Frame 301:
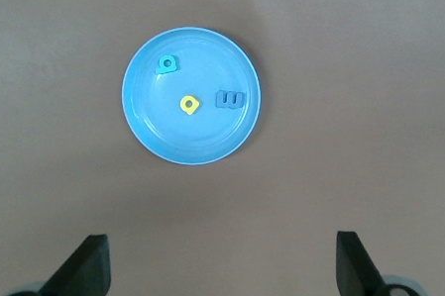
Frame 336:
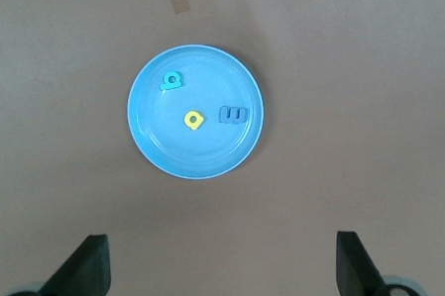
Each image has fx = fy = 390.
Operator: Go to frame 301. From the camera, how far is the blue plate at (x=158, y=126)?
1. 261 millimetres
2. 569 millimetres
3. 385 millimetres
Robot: 2. 569 millimetres
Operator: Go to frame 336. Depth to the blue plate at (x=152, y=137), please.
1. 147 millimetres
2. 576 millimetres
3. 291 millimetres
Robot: 2. 576 millimetres
